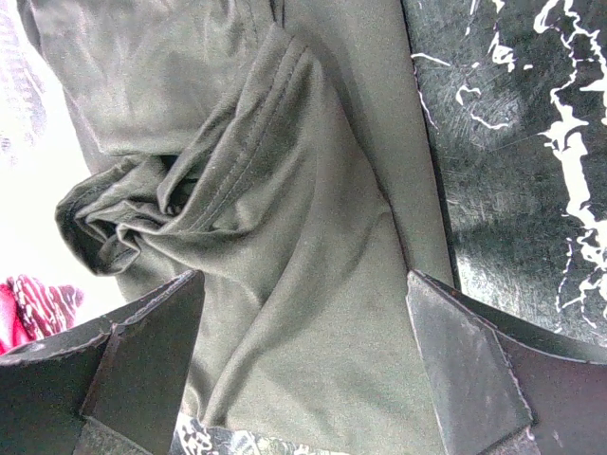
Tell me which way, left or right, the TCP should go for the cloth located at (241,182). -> left
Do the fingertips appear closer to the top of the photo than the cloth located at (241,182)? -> no
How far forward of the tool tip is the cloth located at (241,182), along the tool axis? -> about 50 mm
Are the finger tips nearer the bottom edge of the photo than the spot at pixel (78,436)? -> no
